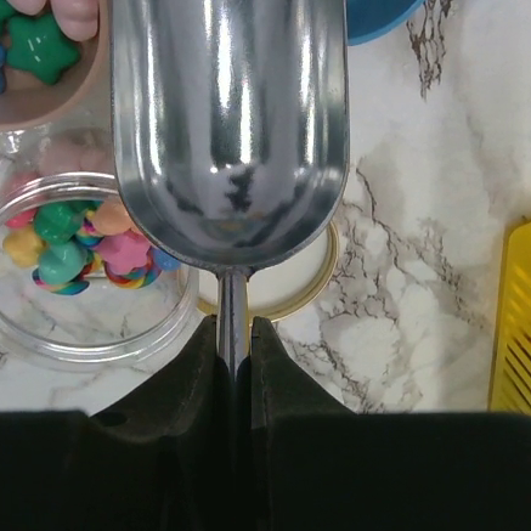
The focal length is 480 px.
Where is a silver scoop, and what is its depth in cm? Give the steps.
Location: (229, 102)
Edges: (118, 186), (345, 183)
Size in pixels = sqrt((345 - 118)^2 + (186 - 183)^2) = 227 px
True size: about 5.4 cm
Distance = focal length * true size / size in pixels = 480 * 5.4 / 227 = 11.4 cm
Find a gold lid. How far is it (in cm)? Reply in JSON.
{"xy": [314, 291], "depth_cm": 27.3}
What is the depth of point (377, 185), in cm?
25.3
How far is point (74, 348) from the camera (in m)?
0.269
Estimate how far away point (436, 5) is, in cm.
20.5
